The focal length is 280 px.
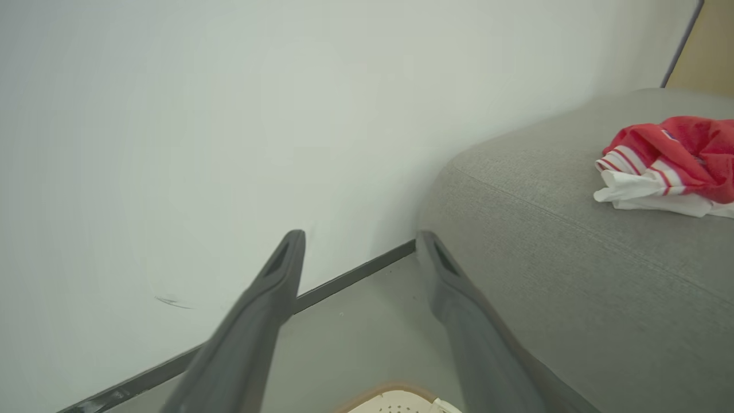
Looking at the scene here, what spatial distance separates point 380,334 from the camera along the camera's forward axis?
21.90 inches

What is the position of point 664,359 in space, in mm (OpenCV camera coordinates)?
(306, 164, 263)

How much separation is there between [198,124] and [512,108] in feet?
2.22

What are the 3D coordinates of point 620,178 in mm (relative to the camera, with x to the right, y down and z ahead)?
(265, -22, 280)

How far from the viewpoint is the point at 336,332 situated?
0.56 metres

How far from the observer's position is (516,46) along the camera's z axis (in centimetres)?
58.4

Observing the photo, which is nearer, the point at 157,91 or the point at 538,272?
the point at 157,91

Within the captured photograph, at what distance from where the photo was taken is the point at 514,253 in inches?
15.17

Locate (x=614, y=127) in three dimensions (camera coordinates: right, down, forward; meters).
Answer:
(0.447, -0.129, 0.485)

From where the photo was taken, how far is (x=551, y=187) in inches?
14.64

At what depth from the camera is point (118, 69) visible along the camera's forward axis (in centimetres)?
28.2

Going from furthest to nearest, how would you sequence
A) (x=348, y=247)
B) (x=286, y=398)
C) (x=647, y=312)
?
1. (x=348, y=247)
2. (x=286, y=398)
3. (x=647, y=312)

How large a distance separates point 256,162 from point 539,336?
47.3 cm

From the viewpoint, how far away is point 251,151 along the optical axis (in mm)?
398

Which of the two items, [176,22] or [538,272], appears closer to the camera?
[176,22]

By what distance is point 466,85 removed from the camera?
56.3 centimetres

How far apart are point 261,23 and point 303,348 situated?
0.54 meters

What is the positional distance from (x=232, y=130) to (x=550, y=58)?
0.74 metres

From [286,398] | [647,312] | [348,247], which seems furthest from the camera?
[348,247]

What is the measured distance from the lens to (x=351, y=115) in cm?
45.8

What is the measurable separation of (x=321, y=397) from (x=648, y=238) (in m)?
0.51

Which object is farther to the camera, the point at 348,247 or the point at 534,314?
the point at 348,247

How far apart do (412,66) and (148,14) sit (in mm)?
365
